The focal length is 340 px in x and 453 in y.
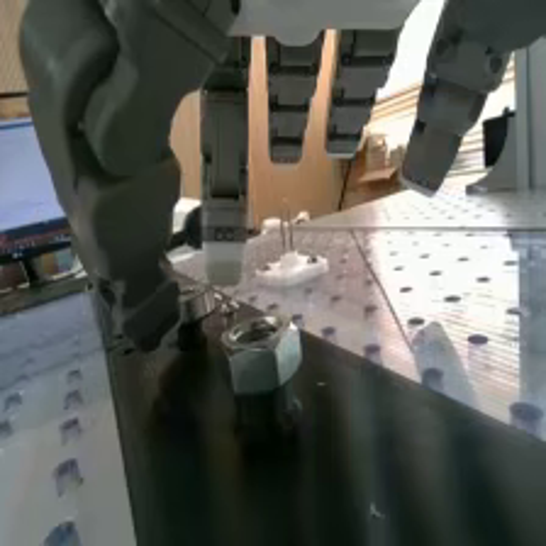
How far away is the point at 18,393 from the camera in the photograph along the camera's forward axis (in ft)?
0.50

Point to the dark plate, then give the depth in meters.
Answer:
[354,452], 0.069 meters

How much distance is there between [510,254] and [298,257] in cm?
12.7

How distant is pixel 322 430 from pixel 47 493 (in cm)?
7.4

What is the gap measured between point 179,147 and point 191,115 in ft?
0.68

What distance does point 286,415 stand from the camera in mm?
80

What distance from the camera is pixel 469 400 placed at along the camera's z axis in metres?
0.09

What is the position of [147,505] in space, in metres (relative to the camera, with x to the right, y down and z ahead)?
(-0.027, 0.037, 0.069)

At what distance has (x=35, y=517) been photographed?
0.08 m

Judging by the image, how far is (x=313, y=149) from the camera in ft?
10.12

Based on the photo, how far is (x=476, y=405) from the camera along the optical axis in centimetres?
8.3

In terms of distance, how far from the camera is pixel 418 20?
2.75 metres

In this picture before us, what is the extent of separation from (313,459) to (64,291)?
829 mm

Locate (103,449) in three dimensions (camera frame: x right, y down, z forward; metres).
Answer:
(-0.052, 0.040, 0.100)

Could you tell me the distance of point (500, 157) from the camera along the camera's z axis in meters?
0.38

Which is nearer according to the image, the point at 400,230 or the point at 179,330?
the point at 179,330

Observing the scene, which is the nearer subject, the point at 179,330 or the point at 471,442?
the point at 471,442

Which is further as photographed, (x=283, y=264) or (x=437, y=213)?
(x=437, y=213)
